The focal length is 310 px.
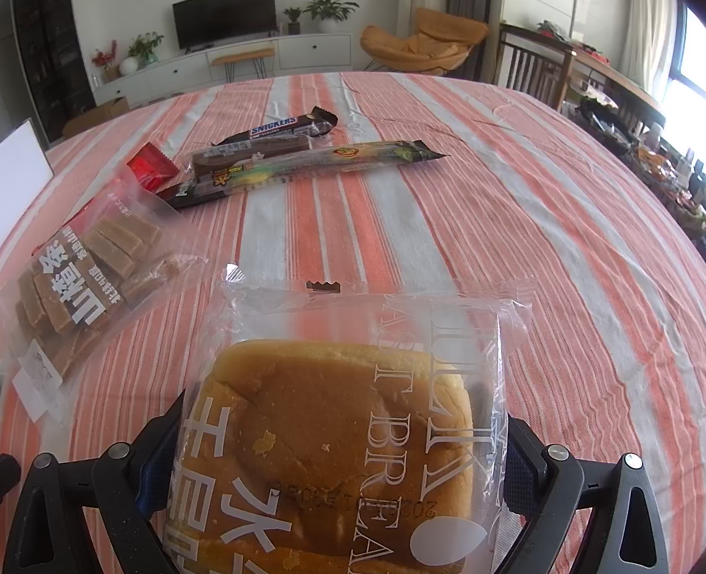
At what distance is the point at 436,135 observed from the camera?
0.27 meters

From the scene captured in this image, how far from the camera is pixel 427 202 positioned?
0.19m

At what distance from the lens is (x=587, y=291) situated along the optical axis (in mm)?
153

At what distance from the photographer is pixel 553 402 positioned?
11.1cm

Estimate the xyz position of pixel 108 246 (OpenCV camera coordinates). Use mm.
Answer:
(-127, -23, 125)

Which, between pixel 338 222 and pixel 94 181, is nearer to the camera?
pixel 338 222

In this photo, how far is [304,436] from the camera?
0.222ft

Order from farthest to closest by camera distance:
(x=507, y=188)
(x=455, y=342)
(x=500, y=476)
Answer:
(x=507, y=188) → (x=455, y=342) → (x=500, y=476)

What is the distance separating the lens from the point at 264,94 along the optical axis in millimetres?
349

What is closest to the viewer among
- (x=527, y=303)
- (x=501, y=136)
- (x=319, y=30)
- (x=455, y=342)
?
(x=455, y=342)

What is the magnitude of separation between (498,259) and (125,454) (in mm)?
189

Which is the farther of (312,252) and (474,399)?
(312,252)

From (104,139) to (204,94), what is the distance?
0.564 ft

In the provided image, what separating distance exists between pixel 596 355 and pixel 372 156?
0.617ft

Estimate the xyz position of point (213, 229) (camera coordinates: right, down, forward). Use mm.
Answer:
(-84, -36, 173)

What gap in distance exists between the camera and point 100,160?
261 mm

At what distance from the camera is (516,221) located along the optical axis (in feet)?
0.61

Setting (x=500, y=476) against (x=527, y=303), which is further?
(x=527, y=303)

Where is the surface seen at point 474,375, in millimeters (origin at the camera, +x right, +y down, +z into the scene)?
(34, 24, 80)

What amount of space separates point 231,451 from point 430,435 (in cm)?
4.9

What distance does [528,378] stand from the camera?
0.12 meters

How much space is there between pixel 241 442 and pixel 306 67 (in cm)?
278.4

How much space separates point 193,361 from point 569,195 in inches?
12.02
